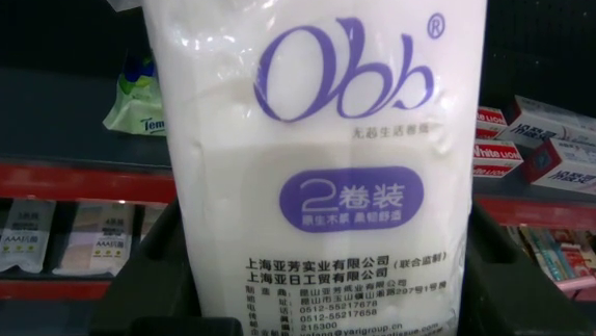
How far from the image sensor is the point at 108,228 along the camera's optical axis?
699 mm

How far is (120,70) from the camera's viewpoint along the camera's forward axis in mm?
437

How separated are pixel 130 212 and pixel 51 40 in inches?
15.64

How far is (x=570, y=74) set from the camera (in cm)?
69.2

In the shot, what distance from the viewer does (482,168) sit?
45.7 centimetres

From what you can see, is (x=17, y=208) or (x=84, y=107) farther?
(x=17, y=208)

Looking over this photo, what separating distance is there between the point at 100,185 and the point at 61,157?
0.047 metres

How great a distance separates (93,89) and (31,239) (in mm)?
430

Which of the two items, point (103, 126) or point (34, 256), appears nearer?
point (103, 126)

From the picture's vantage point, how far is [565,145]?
47.4cm

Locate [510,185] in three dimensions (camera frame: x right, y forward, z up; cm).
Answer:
(29.7, 48.0, -2.5)

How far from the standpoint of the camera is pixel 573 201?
492 mm

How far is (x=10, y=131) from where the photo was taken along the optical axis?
353 millimetres

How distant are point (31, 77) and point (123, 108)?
0.492 feet

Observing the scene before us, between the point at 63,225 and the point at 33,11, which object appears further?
the point at 63,225

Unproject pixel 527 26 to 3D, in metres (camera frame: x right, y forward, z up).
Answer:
(0.408, 0.610, 0.251)

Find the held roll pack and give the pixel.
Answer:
[317,120]

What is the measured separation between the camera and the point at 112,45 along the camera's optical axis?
1.487 ft
